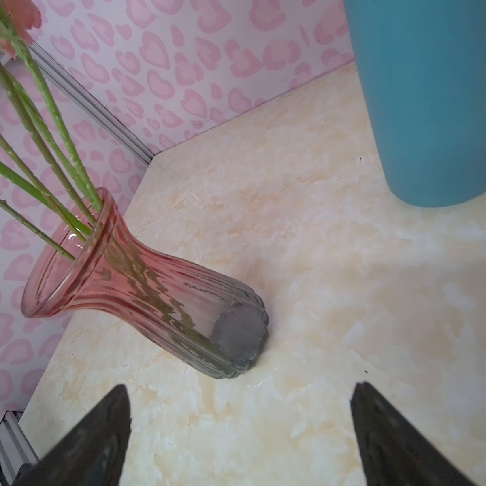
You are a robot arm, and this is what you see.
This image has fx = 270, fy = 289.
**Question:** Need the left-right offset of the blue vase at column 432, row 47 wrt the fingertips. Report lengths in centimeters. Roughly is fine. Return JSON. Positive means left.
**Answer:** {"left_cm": -12}

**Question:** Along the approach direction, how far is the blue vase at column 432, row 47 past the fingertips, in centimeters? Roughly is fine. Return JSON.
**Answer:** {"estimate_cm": 13}

